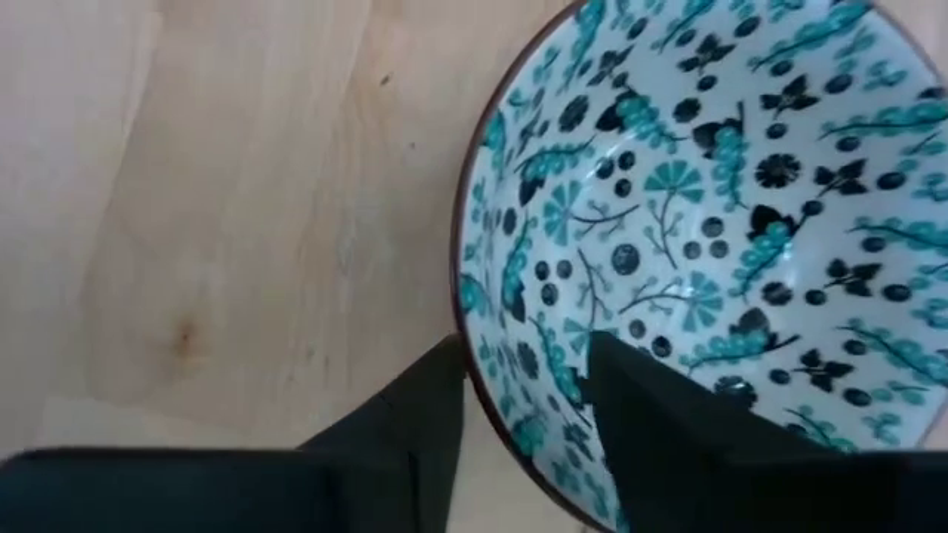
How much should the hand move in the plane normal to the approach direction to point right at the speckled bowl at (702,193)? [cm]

Right 4.9 cm, up 3.0 cm

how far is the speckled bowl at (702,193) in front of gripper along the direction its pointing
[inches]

1.2 in

